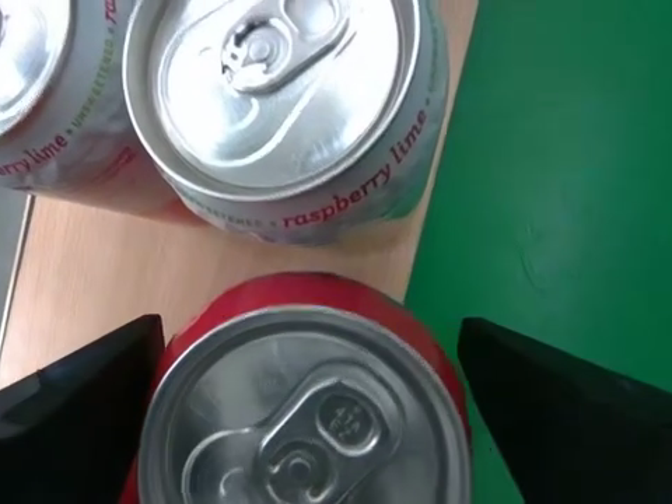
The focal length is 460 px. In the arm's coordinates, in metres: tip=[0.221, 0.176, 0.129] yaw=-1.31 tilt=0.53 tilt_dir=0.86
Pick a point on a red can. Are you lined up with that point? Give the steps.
Red can: pixel (310, 405)
Spot straight below the gripper: (313, 335)
Gap right in the image ≈ 0.007 m
Gap up in the image ≈ -0.009 m
Image right, in the arm's axes = (cos(yaw), sin(yaw)) = (cos(-1.31), sin(-1.31)) = (0.258, -0.966)
Image up, in the arm's axes = (-sin(yaw), cos(yaw)) = (0.966, 0.258)
Move = gap right × image right + gap up × image up = 0.007 × (0.258, -0.966) + (-0.009) × (0.966, 0.258) = (-0.007, -0.009) m
Target = tip + move = (0.221, 0.176) + (-0.007, -0.009) = (0.214, 0.167) m
Distance to move = √((-0.007)² + (-0.009)²) = 0.011 m
Lined up (within 0.02 m)? 0.011 < 0.02, so yes
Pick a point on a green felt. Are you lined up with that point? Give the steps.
Green felt: pixel (567, 252)
Spot straight below the gripper: (313, 335)
Gap right in the image ≈ 0.089 m
Gap up in the image ≈ 0.028 m
Image right, in the arm's axes = (cos(yaw), sin(yaw)) = (cos(-1.31), sin(-1.31)) = (0.258, -0.966)
Image up, in the arm's axes = (-sin(yaw), cos(yaw)) = (0.966, 0.258)
Move = gap right × image right + gap up × image up = 0.089 × (0.258, -0.966) + 0.028 × (0.966, 0.258) = (0.050, -0.079) m
Target = tip + move = (0.221, 0.176) + (0.050, -0.079) = (0.271, 0.097) m
Distance to move = √(0.050² + (-0.079)²) = 0.093 m
Lined up (within 0.02 m)? 0.093 ≥ 0.02, so no
